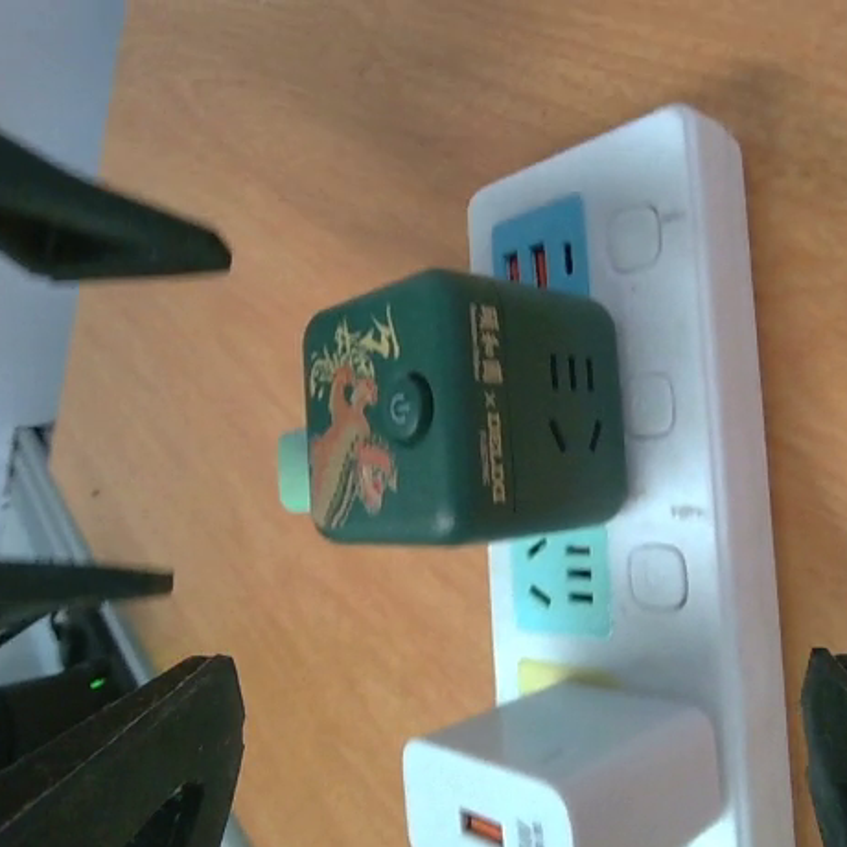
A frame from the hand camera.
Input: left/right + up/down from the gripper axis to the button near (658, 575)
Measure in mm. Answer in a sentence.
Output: The gripper should go 33mm right and 35mm down.
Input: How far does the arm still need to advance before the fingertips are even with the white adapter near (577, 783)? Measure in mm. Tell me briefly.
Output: 21mm in the pointing direction.
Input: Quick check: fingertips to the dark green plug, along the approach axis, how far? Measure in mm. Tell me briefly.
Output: 58mm along the approach axis.
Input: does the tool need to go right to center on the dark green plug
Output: no
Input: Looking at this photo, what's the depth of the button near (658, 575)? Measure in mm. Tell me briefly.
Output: Depth: 175mm.
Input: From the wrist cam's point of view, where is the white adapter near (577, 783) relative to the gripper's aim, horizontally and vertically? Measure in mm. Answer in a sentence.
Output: It needs 11mm right and 43mm down.
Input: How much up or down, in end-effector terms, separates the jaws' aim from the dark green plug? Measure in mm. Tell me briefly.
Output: Roughly 16mm up.
